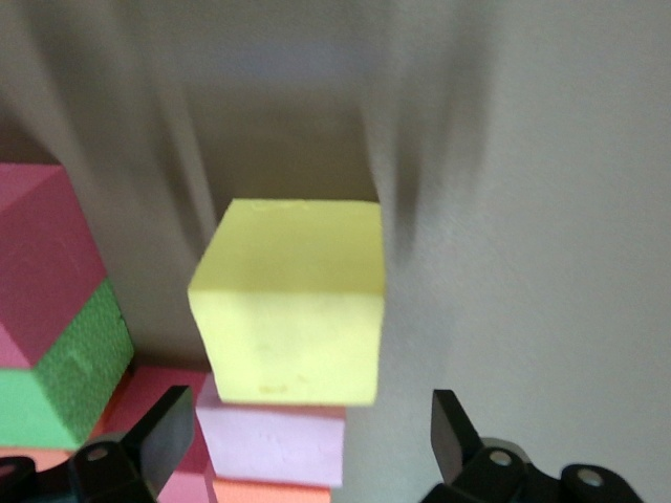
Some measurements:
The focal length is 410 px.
The yellow block lies roughly 0.062 meters from the fingertips.
